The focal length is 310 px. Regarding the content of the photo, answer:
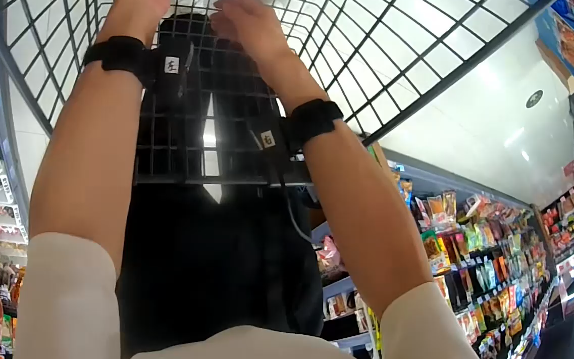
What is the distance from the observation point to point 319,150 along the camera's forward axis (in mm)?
314

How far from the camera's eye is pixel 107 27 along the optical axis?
9.50 inches

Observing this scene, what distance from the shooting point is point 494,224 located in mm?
2995

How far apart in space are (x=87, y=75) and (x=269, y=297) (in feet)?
1.378

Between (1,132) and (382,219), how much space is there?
3.950 feet

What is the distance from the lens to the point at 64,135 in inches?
7.54

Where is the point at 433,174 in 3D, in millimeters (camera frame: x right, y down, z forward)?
(1095, -36, 2124)

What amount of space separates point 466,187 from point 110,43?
2.807 meters

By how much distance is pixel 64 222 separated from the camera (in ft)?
0.571

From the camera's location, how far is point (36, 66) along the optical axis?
1.731 ft

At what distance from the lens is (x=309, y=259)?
530 millimetres

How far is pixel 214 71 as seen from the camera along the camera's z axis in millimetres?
488

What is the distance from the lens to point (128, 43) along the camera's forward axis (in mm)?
238

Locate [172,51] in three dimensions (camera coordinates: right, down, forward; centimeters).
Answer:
(-17.9, -20.9, 44.9)

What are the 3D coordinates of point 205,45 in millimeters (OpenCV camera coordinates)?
(-136, -234, 489)
